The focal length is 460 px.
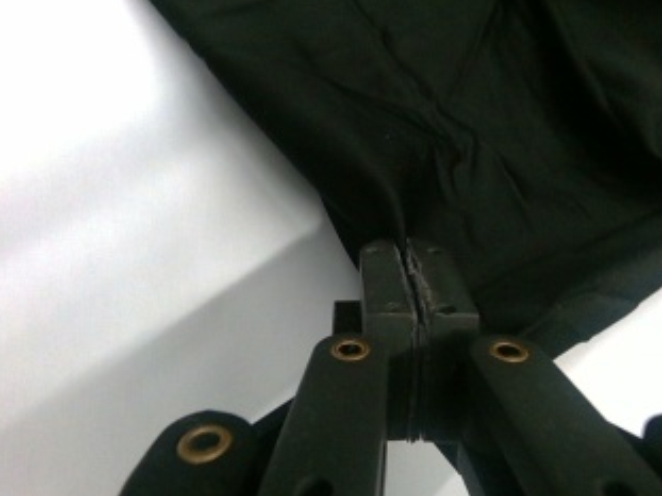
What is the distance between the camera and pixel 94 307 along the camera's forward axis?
12.4 cm

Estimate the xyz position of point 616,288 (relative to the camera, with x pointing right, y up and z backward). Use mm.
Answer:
(94, -13, -146)

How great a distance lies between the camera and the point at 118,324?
0.407ft

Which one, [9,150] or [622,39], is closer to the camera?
[9,150]

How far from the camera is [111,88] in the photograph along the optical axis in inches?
5.59

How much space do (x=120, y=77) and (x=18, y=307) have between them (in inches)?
2.83

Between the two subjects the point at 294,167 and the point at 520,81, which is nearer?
the point at 294,167

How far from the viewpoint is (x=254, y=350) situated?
129 mm

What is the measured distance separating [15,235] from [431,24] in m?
0.150

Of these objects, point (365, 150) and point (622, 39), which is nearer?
point (365, 150)

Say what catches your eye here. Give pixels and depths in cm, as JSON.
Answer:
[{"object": "black fabric", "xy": [505, 141], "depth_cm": 16.6}]

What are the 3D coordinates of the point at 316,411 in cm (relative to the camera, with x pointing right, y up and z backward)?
(-0.2, -2.1, -5.9)

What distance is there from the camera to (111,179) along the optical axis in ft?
0.443

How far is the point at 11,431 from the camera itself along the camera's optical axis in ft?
0.372

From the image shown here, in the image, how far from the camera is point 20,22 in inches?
5.58

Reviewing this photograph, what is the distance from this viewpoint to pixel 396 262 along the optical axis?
99mm

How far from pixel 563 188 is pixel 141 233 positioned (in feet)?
0.471

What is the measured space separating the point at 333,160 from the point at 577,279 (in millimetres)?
86
